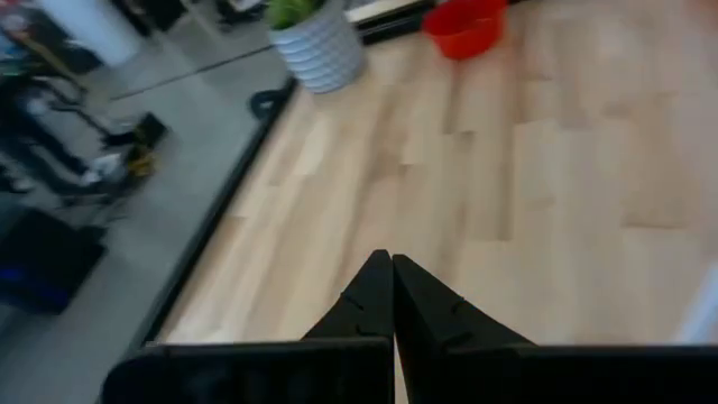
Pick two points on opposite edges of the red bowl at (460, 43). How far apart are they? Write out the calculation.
True size ≈ 11.6 cm
Edge pixels: (423, 29), (503, 29)
Apparent size = 503 - 423 = 80 px
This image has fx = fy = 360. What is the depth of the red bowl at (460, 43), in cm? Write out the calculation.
Distance from the camera = focal length * true size / apparent size = 360 * 11.6 / 80 = 52.2 cm
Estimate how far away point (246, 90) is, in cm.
308.1
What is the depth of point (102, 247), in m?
2.441
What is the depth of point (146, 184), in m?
2.813
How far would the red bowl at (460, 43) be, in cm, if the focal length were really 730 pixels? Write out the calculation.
Distance from the camera = focal length * true size / apparent size = 730 * 11.6 / 80 = 105.8 cm
